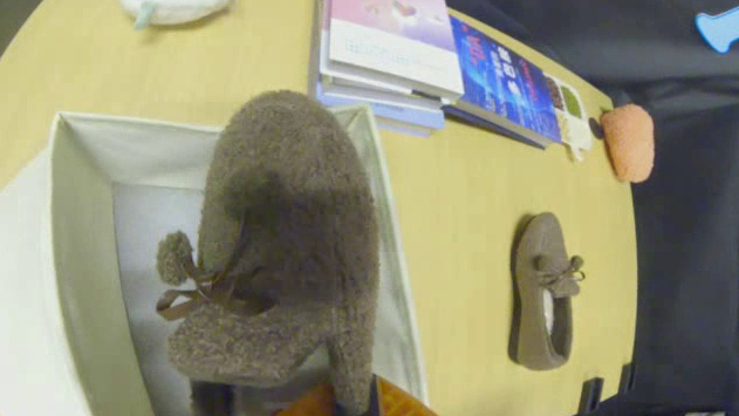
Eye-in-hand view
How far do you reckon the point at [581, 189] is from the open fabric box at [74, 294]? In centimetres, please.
Approx. 74.4 centimetres

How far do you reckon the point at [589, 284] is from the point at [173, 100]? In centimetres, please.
Approx. 70.4 centimetres

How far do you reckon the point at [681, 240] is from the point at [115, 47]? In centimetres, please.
Approx. 148.6 centimetres

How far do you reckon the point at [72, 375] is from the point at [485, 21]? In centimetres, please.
Approx. 95.8 centimetres

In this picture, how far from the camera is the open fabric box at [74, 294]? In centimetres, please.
Approx. 16.6 centimetres

